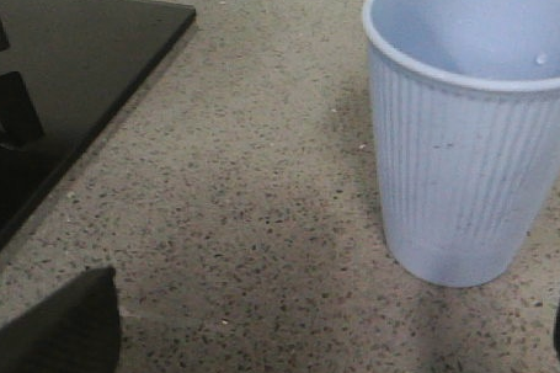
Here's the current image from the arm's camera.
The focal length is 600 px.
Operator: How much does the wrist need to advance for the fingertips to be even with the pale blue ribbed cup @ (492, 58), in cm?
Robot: 13.8
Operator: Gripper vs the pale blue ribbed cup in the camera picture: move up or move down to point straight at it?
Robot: up
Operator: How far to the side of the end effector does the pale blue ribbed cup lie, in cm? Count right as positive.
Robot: 5.6
